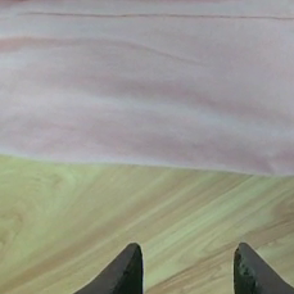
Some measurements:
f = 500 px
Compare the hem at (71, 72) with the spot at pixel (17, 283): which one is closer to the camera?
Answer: The hem at (71, 72)
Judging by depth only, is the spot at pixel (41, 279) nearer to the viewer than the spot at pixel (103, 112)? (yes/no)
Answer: No
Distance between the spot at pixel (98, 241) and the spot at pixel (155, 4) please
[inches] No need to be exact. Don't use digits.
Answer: Seven inches
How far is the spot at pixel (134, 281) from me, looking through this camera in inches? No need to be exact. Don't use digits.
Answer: Five inches
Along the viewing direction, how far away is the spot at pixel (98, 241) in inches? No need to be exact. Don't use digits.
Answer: Thirteen inches
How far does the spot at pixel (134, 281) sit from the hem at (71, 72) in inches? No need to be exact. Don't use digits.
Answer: Seven inches
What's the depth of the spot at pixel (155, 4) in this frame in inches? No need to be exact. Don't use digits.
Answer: Nine inches
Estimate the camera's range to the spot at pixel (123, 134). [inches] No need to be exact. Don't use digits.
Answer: Eleven inches
